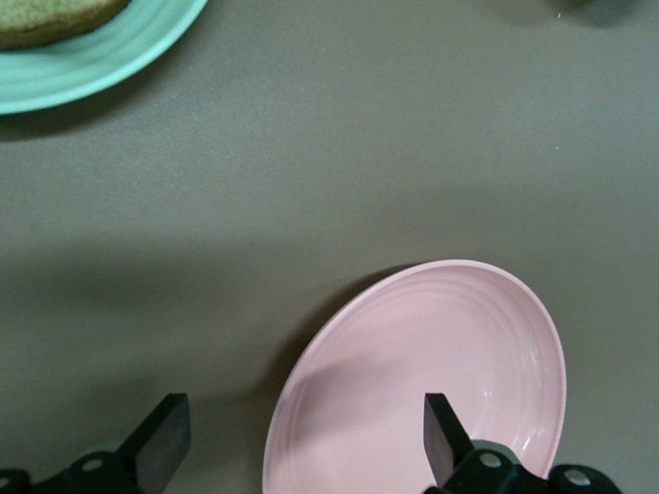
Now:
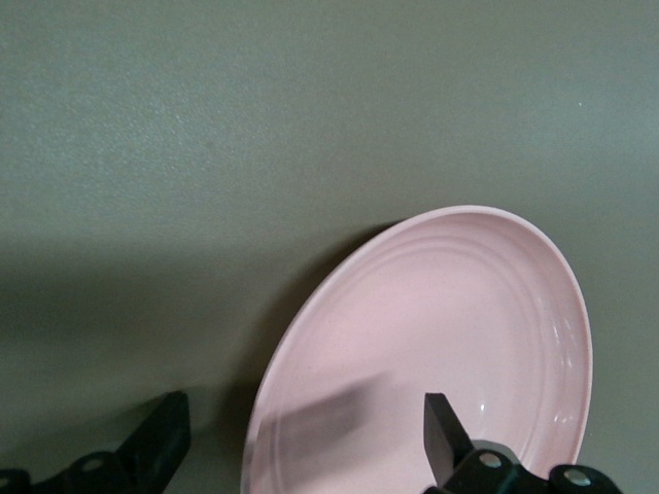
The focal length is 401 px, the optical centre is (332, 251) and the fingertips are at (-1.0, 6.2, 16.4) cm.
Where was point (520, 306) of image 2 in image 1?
[504, 335]
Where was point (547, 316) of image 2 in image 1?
[526, 343]
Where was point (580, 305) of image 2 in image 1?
[554, 338]
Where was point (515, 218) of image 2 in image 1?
[500, 272]
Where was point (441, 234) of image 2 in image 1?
[438, 278]
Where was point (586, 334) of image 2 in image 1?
[560, 362]
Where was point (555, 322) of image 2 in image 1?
[533, 348]
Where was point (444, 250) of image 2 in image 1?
[441, 290]
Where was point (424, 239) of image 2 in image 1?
[423, 283]
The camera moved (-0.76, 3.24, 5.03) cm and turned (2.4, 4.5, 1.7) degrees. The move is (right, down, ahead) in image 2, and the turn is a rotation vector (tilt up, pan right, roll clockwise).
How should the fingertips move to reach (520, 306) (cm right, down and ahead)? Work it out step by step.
Match in image 1: (504, 335)
Lens distortion: small
With the camera's turn undone = (504, 335) rotated by (-2.4, -4.5, -1.7) degrees = (472, 345)
Parallax in x = 472 − 520 = -48 px
Pixels from centre = 472 − 332 = 140 px
Depth = (focal length × move right − pixels from centre × move ahead) ÷ parallax = (401 × (-0.76) − 140 × 5.03) ÷ (-48) = (-304.76 − 704.2) ÷ (-48) = -1008.96 ÷ (-48) = 21.0 cm
Right of the camera = (x − centre x) × depth ÷ focal length = (520 − 332) × 21.0 ÷ 401 = 9.8 cm
Down from the camera = (y − centre y) × depth ÷ focal length = (306 − 251) × 21.0 ÷ 401 = 2.9 cm
Offset = (right, down, depth) − fingertips = (9.8, 2.9, 21.0) − (-1.0, 6.2, 16.4) = (10.8, -3.3, 4.6) cm
Between the fingers? no
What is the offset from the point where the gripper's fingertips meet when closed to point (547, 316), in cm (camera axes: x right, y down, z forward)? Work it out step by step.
Match in image 1: (526, 343)
Lens distortion: small
With the camera's turn undone = (526, 343) rotated by (-2.4, -4.5, -1.7) degrees = (493, 352)
Parallax in x = 493 − 547 = -54 px
Pixels from centre = 493 − 332 = 161 px
Depth = (focal length × move right − pixels from centre × move ahead) ÷ parallax = (401 × (-0.76) − 161 × 5.03) ÷ (-54) = (-304.76 − 809.83) ÷ (-54) = -1114.59 ÷ (-54) = 20.6 cm
Right of the camera = (x − centre x) × depth ÷ focal length = (547 − 332) × 20.6 ÷ 401 = 11.0 cm
Down from the camera = (y − centre y) × depth ÷ focal length = (316 − 251) × 20.6 ÷ 401 = 3.3 cm
Offset = (right, down, depth) − fingertips = (11.0, 3.3, 20.6) − (-1.0, 6.2, 16.4) = (12.0, -2.9, 4.2) cm
Between the fingers? no
